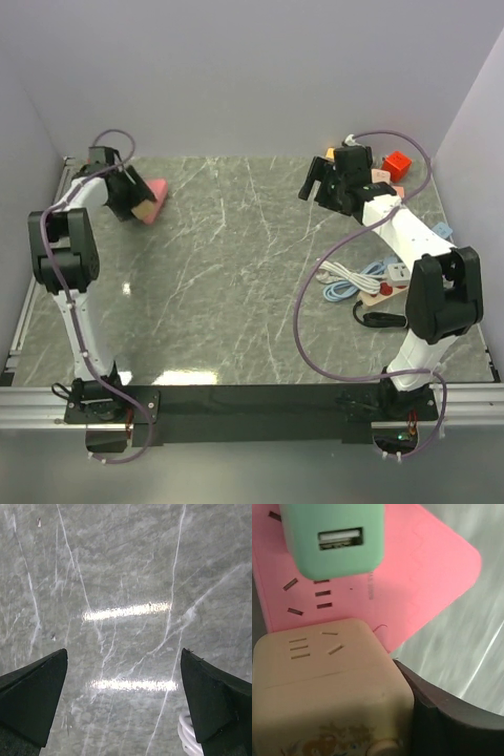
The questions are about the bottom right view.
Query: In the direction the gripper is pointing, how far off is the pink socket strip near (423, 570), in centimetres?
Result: 2.4 centimetres
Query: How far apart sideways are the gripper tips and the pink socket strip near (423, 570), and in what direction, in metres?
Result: right: 0.045 metres
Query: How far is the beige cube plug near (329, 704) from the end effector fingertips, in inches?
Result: 2.6 inches
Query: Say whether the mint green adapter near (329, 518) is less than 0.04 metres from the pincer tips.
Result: nope
